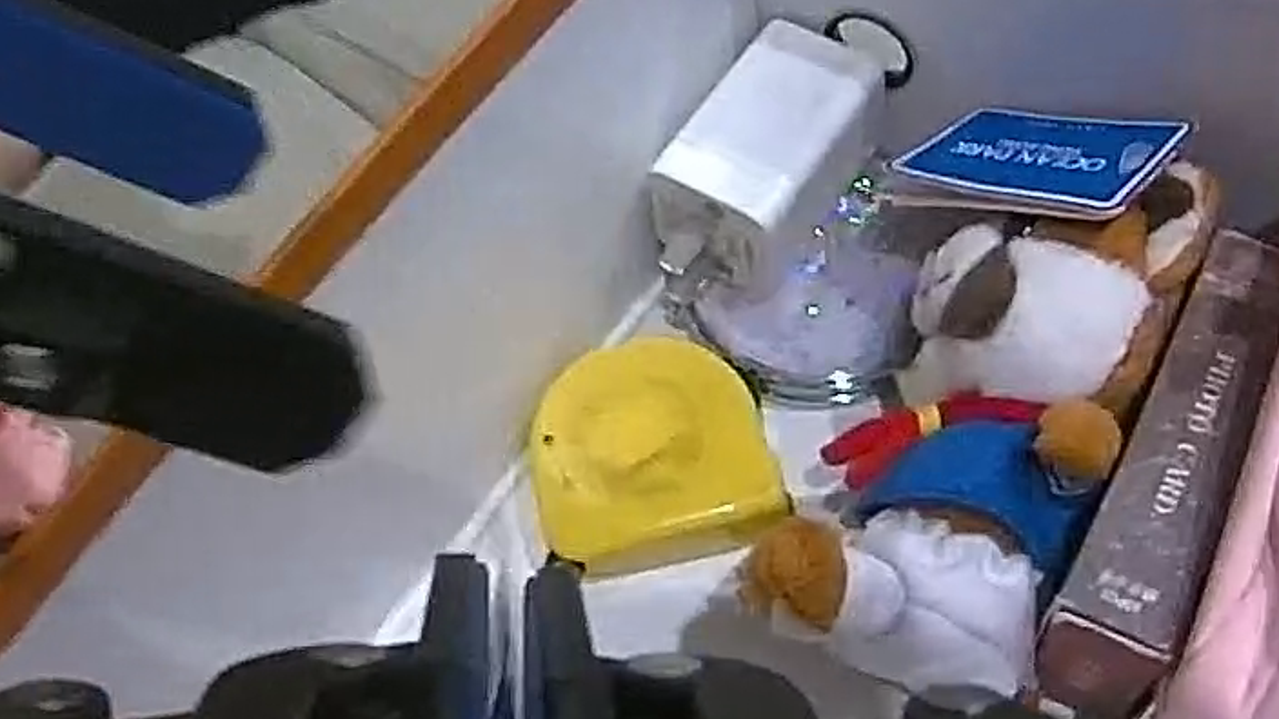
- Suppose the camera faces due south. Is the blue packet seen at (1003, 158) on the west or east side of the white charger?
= west
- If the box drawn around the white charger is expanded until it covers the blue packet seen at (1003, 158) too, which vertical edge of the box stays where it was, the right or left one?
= left
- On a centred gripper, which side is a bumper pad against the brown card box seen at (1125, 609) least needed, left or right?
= left
